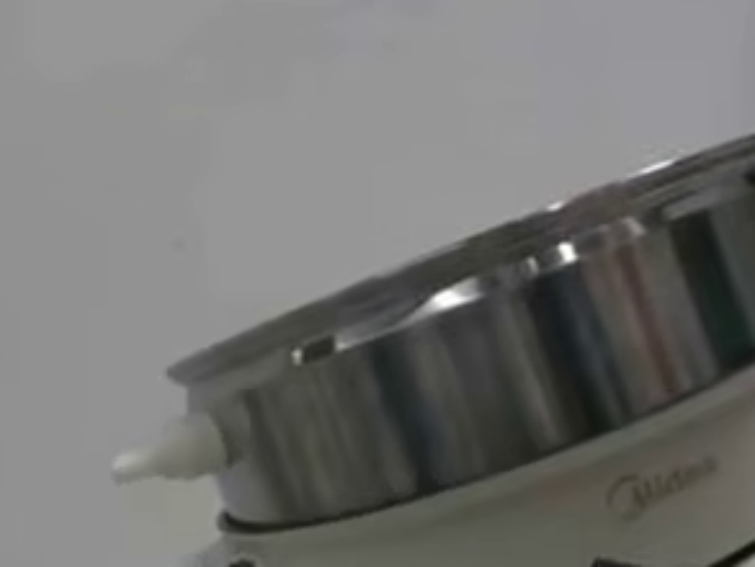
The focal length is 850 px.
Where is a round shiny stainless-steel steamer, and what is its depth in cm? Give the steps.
Pixel: (519, 344)
Opposite edges: (467, 240), (549, 452)
Size in the image = sqrt((549 - 467)^2 + (452 - 240)^2) = 227 px
Actual size: about 7.1 cm
Distance = focal length * actual size / size in the image = 850 * 7.1 / 227 = 26.6 cm
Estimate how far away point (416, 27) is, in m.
0.723
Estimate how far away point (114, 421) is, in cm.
66.0
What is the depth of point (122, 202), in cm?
65.6
